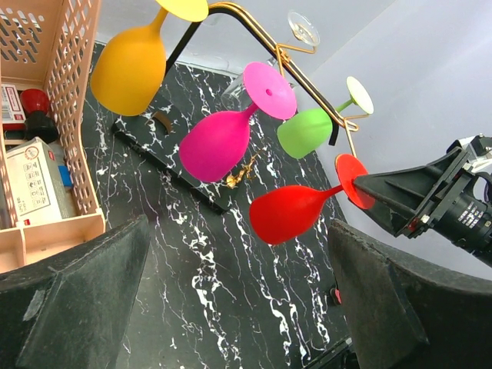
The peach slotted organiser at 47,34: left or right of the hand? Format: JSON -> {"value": "left"}
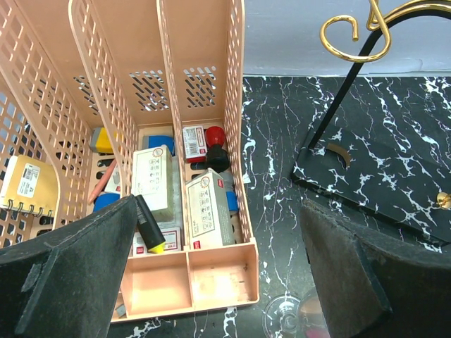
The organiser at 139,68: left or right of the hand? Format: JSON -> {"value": "left"}
